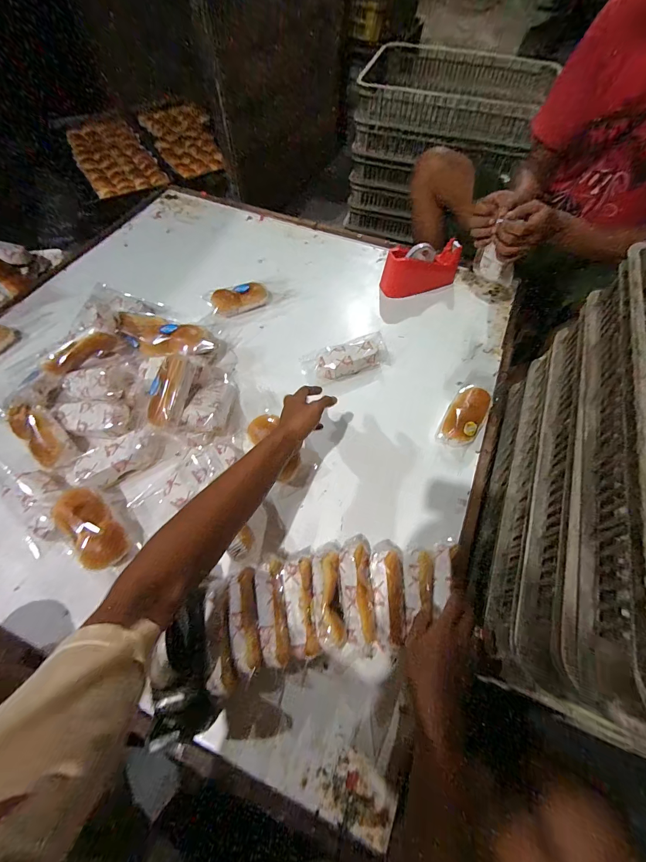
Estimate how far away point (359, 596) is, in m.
0.49
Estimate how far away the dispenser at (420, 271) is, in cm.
87.9
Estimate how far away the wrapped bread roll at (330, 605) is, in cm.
52.1
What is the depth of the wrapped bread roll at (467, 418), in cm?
67.9
